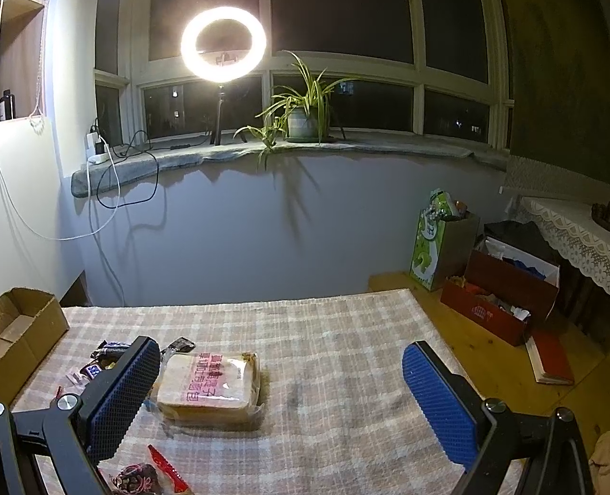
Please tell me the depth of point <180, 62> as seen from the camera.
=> Roughly 107.9cm.
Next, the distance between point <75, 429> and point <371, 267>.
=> approx 94.7cm
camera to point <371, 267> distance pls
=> I'd say 95.2cm.
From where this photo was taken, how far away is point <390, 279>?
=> It's 95.9cm away.
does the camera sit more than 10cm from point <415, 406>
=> Yep
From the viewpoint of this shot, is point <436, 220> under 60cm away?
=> Nope
